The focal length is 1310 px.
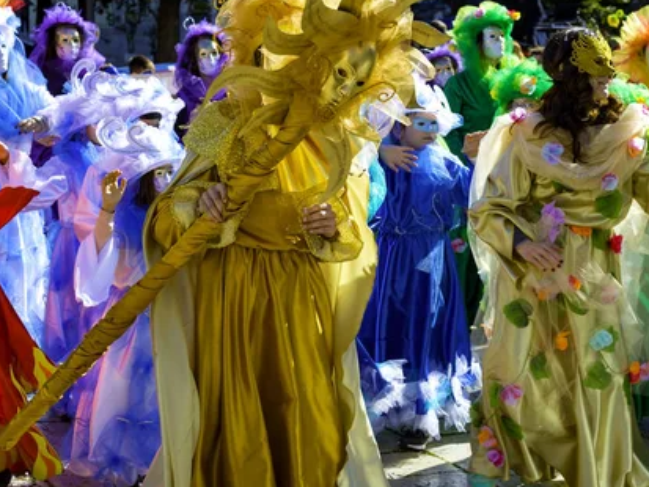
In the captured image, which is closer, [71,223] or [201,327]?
[201,327]

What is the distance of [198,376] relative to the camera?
4.09 m

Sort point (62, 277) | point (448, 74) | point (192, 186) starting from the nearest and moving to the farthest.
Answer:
point (192, 186) → point (62, 277) → point (448, 74)

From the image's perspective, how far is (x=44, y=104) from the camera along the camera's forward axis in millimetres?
7122

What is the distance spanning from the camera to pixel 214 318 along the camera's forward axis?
161 inches

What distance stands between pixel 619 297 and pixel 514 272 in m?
0.42

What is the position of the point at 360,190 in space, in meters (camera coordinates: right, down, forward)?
(0.12, -0.17, 4.23)

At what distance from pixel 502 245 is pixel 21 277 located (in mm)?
3144

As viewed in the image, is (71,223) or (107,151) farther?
(71,223)

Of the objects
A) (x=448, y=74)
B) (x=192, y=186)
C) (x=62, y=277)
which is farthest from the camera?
(x=448, y=74)

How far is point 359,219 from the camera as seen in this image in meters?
4.18

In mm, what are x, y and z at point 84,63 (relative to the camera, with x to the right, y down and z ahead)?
(-1227, -919, 6676)

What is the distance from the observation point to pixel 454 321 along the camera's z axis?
20.4 ft

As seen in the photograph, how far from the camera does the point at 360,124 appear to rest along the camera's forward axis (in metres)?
3.85

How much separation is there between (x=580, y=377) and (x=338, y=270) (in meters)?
1.20

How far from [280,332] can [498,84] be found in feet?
8.28

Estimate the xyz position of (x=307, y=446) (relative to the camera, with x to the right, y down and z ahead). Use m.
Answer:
(-0.05, 0.64, 4.11)

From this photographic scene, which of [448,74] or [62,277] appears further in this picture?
[448,74]

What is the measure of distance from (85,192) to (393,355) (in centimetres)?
162

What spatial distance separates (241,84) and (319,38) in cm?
33

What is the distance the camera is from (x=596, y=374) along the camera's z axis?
4863mm

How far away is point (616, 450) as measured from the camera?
491cm

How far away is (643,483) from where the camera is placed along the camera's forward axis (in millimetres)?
4944
